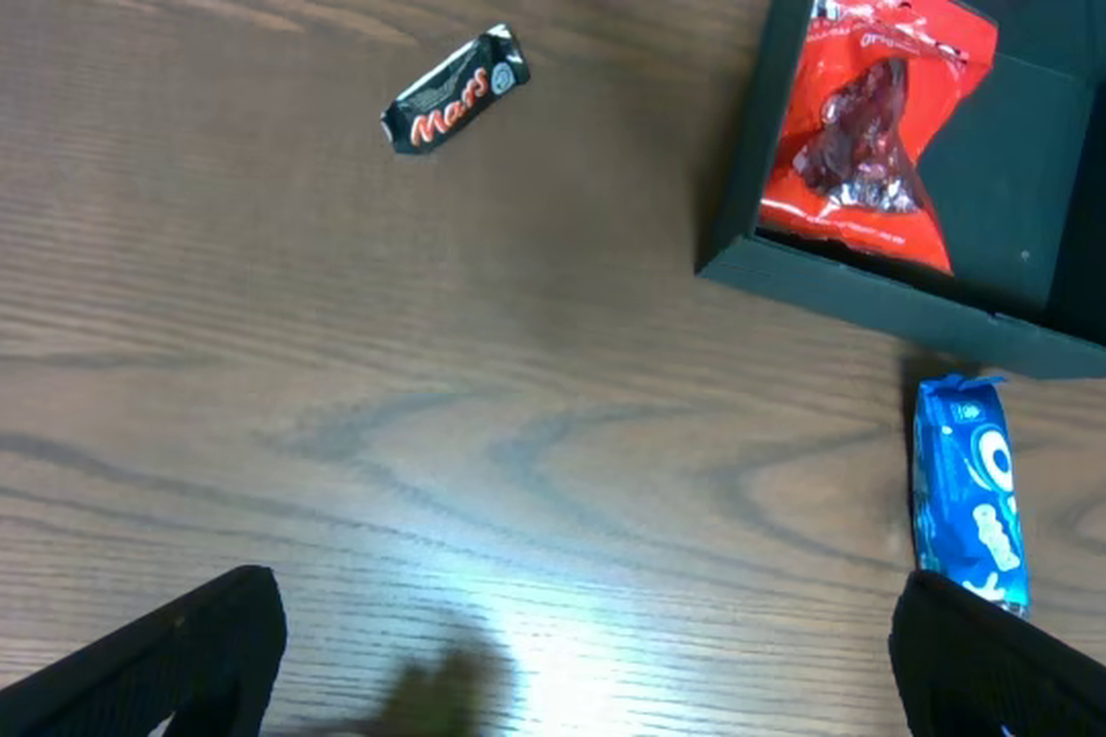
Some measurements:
**With the camera at the origin and axes x forward, y left, z up, what are the coordinates of the red snack packet in cm?**
[32.6, -15.6, 15.5]

**In the camera's frame, with x forward, y left, z up, what is the (x, y, z) position of the blue Oreo pack in cm?**
[32.2, -18.8, -7.0]

**Taking the camera as the origin, where is the small sweet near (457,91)? Express it as x, y, z in cm along x forward, y left, z up.**
[33.4, 6.3, 14.0]

